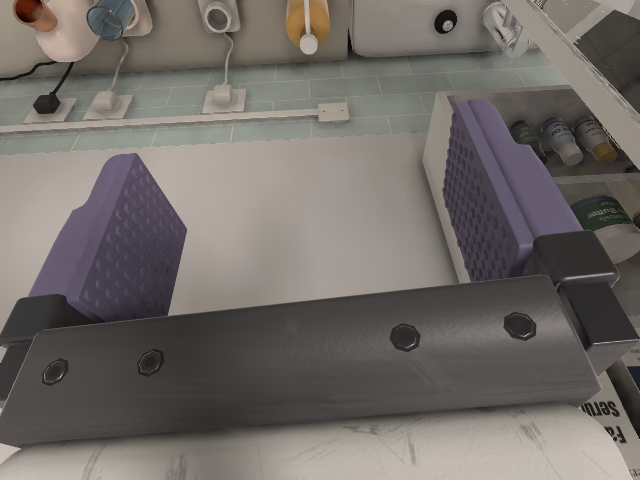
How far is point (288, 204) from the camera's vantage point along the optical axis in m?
0.622

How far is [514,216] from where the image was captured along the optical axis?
0.083 meters

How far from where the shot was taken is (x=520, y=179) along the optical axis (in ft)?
0.286

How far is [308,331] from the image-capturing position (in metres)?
0.066

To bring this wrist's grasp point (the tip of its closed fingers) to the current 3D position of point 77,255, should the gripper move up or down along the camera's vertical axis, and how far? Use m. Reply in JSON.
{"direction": "down", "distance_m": 0.025}

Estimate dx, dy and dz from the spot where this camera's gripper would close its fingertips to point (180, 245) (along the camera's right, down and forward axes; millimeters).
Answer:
(-44, 24, 10)

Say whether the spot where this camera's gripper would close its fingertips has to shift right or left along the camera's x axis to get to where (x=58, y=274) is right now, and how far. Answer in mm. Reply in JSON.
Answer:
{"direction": "left", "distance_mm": 55}

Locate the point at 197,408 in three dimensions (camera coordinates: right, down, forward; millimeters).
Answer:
(-19, 26, 61)

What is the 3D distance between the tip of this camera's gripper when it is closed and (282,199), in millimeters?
505

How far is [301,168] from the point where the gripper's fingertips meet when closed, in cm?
55.5

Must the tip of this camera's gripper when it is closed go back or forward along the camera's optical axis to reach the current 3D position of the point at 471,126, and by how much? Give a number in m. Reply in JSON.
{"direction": "back", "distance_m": 0.027}

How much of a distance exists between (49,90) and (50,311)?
1014mm

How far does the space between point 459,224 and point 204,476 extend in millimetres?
96

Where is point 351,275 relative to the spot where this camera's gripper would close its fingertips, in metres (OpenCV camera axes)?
(0.049, 0.070, 0.405)

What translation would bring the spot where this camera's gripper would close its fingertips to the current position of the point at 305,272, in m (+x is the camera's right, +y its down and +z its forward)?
(-0.014, 0.067, 0.411)

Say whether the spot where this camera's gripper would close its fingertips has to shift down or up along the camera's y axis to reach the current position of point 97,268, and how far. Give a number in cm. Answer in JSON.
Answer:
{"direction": "down", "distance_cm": 2.9}

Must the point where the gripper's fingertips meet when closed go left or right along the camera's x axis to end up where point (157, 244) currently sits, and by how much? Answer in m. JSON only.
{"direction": "left", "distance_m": 0.045}

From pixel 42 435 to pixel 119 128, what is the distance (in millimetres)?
827

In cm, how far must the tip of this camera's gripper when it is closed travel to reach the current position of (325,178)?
53.4

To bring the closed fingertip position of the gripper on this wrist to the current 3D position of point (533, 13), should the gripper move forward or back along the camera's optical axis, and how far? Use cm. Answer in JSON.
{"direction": "forward", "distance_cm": 22.8}
